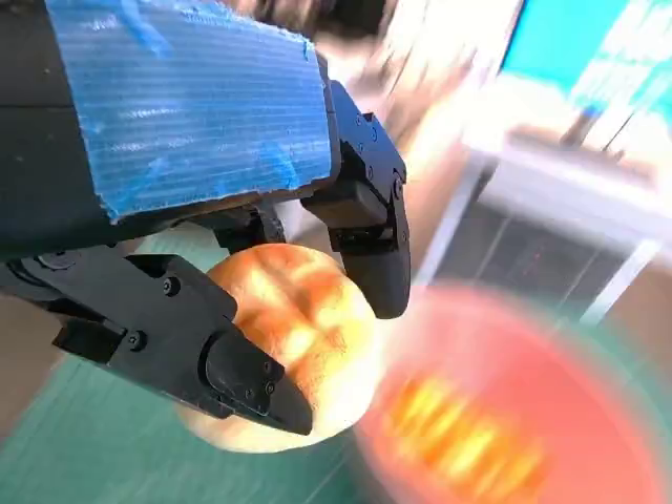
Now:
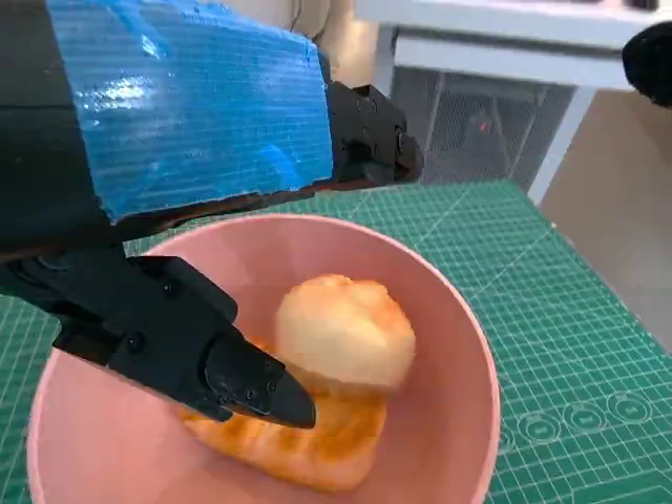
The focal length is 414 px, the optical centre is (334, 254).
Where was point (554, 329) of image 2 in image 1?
hidden
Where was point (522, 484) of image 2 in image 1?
out of view
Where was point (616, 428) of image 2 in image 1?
out of view
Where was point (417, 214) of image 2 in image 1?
hidden
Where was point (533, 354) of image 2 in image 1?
hidden
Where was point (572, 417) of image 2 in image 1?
out of view
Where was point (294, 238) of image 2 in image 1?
[466, 316]
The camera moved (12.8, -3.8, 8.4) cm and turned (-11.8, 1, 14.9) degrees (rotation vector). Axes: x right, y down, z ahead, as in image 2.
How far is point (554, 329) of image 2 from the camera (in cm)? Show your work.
Same point in image 1: hidden, so can't triangulate
Depth ≈ 32.1 cm
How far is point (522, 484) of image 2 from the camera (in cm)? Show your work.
Same point in image 1: out of view, so can't triangulate
Depth ≈ 23.8 cm
